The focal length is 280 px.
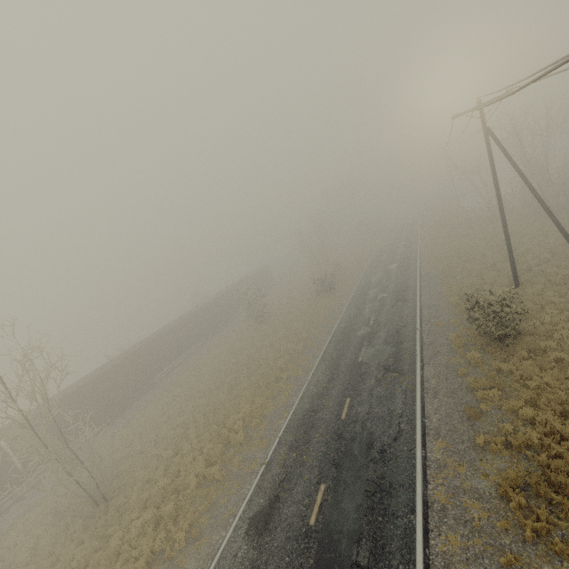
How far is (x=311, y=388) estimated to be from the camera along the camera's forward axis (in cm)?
1844

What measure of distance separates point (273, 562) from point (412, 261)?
32.0m

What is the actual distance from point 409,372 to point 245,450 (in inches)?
397

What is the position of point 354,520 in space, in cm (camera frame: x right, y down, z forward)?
(239, 808, 974)

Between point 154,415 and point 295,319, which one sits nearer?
point 154,415

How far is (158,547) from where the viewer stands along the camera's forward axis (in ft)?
40.0

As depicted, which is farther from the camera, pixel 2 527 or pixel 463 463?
pixel 2 527

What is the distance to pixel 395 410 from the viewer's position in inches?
537

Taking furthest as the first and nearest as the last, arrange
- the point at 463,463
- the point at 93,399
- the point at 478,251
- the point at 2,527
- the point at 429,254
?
the point at 429,254 > the point at 478,251 > the point at 93,399 > the point at 2,527 > the point at 463,463

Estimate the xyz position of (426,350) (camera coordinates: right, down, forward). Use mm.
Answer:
(8582, 4009, 17219)

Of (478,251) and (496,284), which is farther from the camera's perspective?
(478,251)

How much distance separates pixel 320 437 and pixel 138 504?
34.7 feet

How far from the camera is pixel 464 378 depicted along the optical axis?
1392 centimetres

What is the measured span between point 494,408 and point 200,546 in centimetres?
1334

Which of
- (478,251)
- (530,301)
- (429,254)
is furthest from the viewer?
(429,254)

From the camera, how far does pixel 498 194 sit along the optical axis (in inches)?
701

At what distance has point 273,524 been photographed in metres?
10.9

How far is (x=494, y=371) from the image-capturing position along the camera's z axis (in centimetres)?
1356

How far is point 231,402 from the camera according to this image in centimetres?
2177

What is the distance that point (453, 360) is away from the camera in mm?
15305
